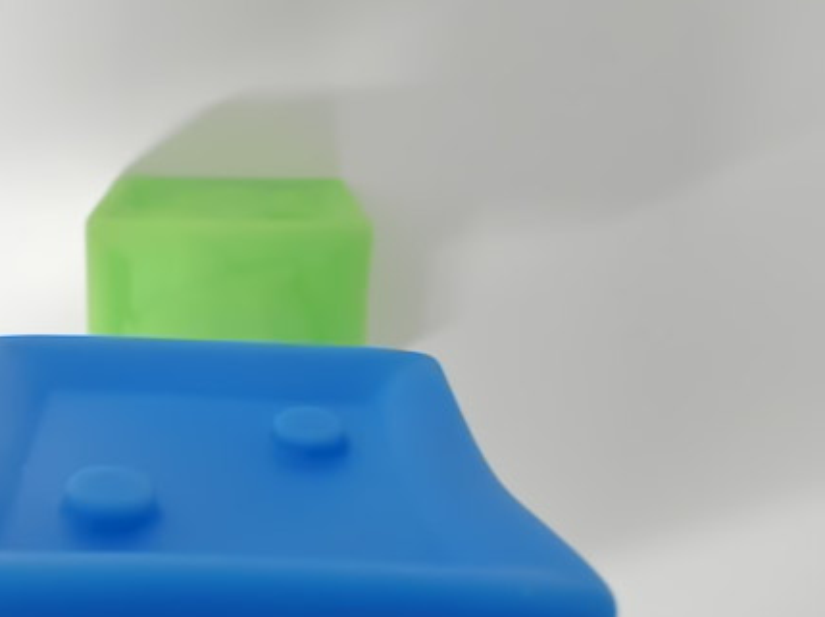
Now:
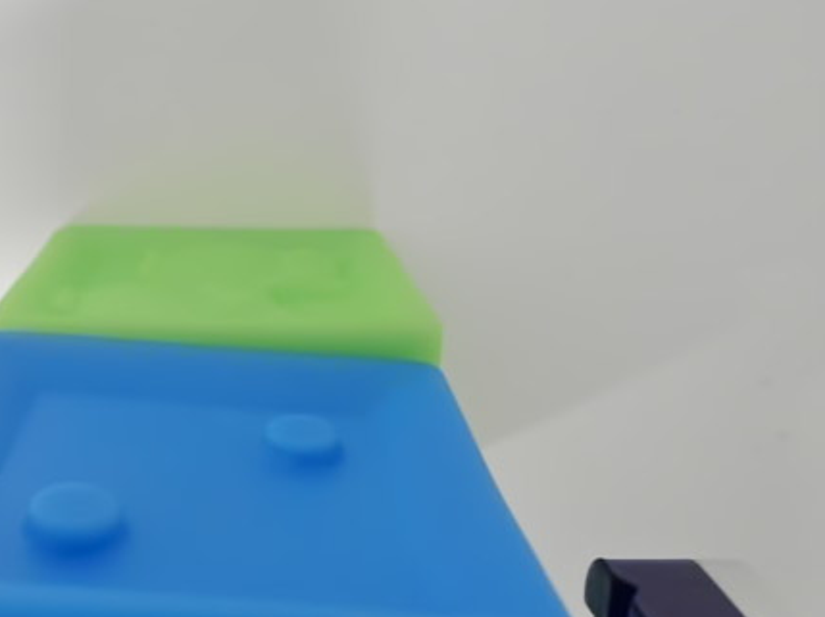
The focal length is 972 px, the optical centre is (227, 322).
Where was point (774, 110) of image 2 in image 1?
[619, 95]
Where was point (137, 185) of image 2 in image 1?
[172, 147]
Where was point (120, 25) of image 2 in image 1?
[162, 35]
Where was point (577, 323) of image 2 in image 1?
[485, 248]
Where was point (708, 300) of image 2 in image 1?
[578, 231]
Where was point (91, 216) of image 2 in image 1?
[139, 169]
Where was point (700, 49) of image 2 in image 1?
[566, 52]
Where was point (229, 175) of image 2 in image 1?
[237, 141]
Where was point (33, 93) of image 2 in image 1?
[101, 82]
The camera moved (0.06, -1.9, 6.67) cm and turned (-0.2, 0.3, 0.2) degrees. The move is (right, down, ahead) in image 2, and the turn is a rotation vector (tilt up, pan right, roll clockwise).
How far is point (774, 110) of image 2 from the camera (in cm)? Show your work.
Same point in image 1: (619, 95)
Lens distortion: small
With the camera's turn undone = (619, 95) rotated by (0.2, -0.3, -0.2) degrees = (613, 91)
Shift in x = 613 - 774 = -161 px
Pixels from centre = 613 - 227 = 386 px
Depth = (focal length · move right - pixels from centre · move ahead) / shift = (972 · 0.06 - 386 · 6.67) / (-161) = (58.32 - 2574.62) / (-161) = -2516.3 / (-161) = 15.6 cm
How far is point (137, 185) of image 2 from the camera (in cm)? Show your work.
Same point in image 1: (172, 147)
Lens distortion: small
With the camera's turn undone = (172, 147) rotated by (0.2, -0.3, -0.2) degrees = (166, 144)
Shift in y = 144 - 185 = -41 px
Pixels from centre = 144 - 322 = -178 px
Depth = (focal length · move down - pixels from centre · move ahead) / shift = (972 · (-1.9) - (-178) · 6.67) / (-41) = (-1846.8 - (-1187.26)) / (-41) = -659.54 / (-41) = 16.1 cm
